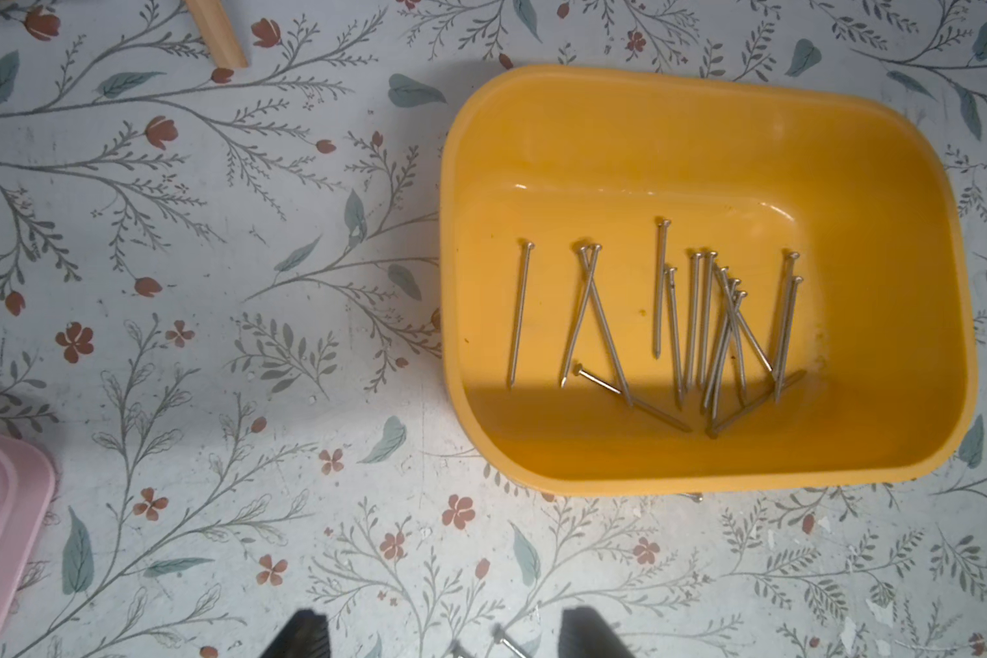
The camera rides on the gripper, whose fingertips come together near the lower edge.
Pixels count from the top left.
- The gripper must shift which way to line up with the nail seen at (527, 247), left or right?
= right
- The nail seen at (527, 247) — depth (m)? Round it. Leave out the unit.
= 0.23
- In the eye-in-hand camera, how far vertically is the nail seen at (527, 247) from the gripper's approach line (m)? Round it. Leave out the unit. Positive means down.
= -0.04
